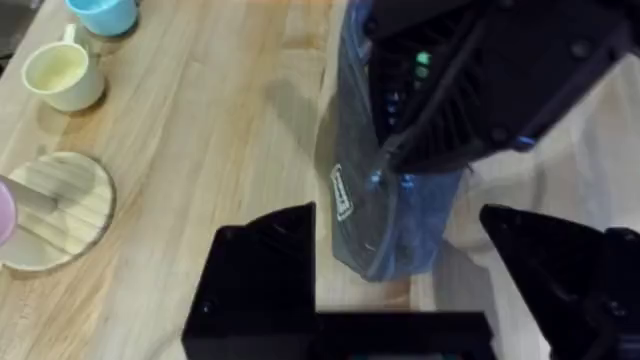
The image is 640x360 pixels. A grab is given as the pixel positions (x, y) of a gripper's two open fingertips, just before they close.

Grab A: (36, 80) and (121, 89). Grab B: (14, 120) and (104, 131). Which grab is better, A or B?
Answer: A

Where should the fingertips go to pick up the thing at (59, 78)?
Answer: [[43, 111], [111, 64]]

